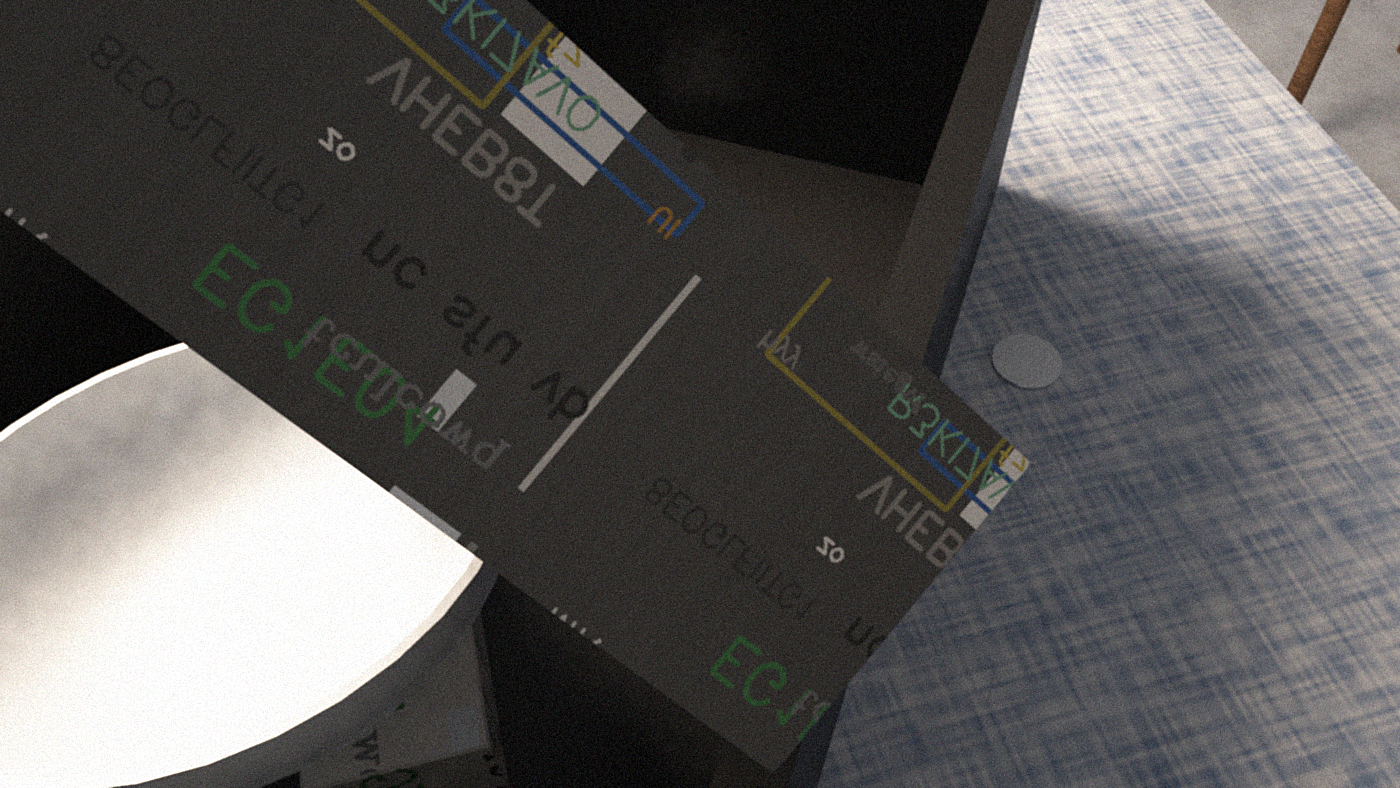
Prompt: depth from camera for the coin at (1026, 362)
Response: Somewhere near 17.2 inches.

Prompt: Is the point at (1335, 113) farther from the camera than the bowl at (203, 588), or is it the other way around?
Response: It would be the point at (1335, 113).

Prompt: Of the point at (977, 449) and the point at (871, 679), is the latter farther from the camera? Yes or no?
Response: yes

